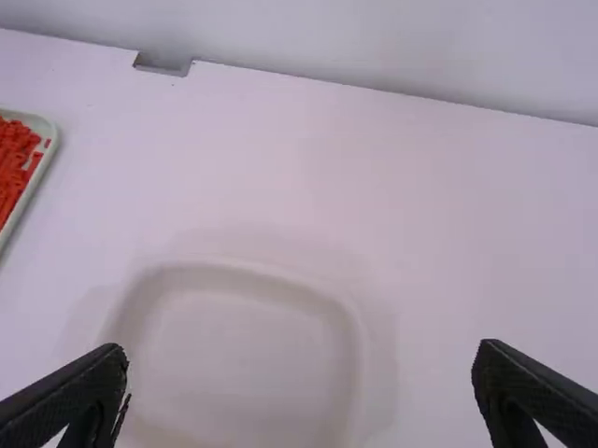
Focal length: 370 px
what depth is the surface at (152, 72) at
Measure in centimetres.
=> About 42.6 cm from the camera.
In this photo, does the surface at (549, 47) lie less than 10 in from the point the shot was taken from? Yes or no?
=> no
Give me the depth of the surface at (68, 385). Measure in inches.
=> About 2.8 in from the camera.
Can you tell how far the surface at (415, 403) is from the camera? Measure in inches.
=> 11.4 in or so.
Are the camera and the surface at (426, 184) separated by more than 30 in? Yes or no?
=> no
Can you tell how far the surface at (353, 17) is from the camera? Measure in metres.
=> Looks like 0.393 m.
